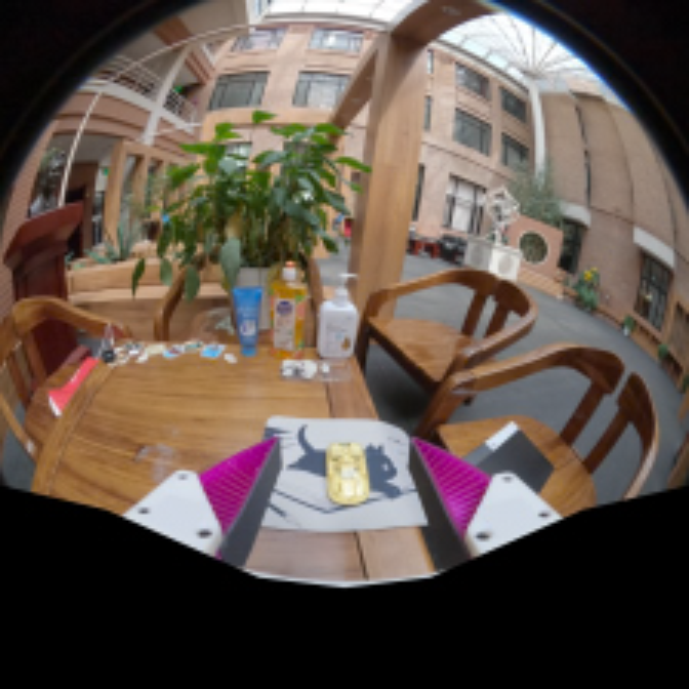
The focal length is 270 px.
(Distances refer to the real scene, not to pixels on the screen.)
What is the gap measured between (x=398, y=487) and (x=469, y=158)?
9.059m

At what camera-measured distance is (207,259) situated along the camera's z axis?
2.737 feet

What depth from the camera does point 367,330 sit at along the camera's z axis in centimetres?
131.5

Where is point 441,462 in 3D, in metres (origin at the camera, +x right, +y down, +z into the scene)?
(0.050, 0.062, 0.124)

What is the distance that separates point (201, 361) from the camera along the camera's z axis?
552 millimetres

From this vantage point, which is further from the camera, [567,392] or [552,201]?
[552,201]

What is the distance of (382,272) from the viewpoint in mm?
1674

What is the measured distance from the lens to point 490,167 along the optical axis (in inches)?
246.60

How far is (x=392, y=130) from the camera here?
48.30 inches

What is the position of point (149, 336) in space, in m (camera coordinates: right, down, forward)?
(-1.329, -0.047, 1.469)

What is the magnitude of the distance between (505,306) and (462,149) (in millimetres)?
7997

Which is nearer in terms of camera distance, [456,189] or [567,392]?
[567,392]

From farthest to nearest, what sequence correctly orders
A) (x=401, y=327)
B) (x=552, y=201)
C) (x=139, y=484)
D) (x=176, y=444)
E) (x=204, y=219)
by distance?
1. (x=552, y=201)
2. (x=401, y=327)
3. (x=204, y=219)
4. (x=176, y=444)
5. (x=139, y=484)

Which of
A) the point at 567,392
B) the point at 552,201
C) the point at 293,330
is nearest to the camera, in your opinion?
the point at 293,330

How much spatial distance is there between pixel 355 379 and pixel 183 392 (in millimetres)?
360

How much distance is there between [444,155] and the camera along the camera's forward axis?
6.055 metres

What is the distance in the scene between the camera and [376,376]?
1.635 metres

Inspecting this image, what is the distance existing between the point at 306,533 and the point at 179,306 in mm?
1523

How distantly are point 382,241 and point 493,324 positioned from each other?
32.60 inches

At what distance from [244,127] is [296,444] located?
677.7cm

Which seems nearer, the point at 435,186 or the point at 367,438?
the point at 367,438

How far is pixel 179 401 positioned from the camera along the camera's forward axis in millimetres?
429

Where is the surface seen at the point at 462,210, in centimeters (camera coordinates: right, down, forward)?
(371.4, -418.6, 713.7)
